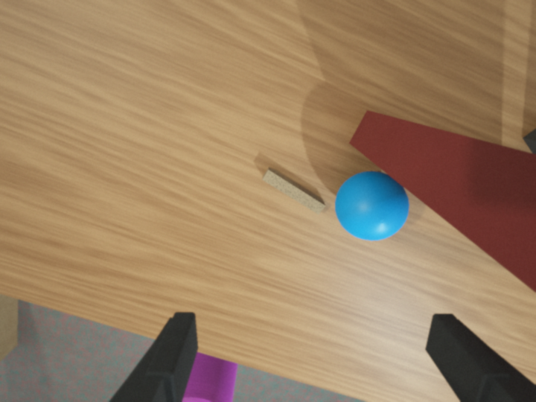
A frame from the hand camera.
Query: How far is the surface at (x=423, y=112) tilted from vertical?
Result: Approx. 90°.
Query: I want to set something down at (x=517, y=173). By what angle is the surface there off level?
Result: Approx. 90°.
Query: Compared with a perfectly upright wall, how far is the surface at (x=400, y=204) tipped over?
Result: Approx. 50°.
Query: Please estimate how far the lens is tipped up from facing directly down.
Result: Approx. 23°.
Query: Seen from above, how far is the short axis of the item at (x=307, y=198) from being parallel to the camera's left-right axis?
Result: Approx. 62°.
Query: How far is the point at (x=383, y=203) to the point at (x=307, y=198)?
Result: Approx. 6.8 cm.
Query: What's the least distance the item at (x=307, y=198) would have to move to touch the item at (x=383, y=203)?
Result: Approx. 1.1 cm.
